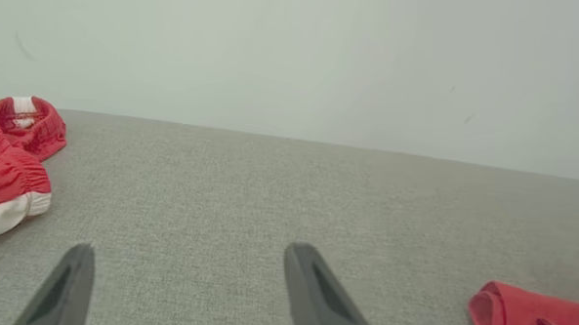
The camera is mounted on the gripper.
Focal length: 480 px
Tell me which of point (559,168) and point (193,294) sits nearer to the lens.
Point (193,294), by the look of it.
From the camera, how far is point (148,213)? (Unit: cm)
It's roughly 30.2cm from the lens.
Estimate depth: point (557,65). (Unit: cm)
I'd say 66.2cm.
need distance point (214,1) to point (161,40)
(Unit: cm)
That's roughly 7.9cm.
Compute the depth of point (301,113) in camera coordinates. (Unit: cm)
I'd say 65.9cm.
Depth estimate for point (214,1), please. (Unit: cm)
Point (214,1) sits about 60.0cm away.
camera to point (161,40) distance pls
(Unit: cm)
61.0cm or so.
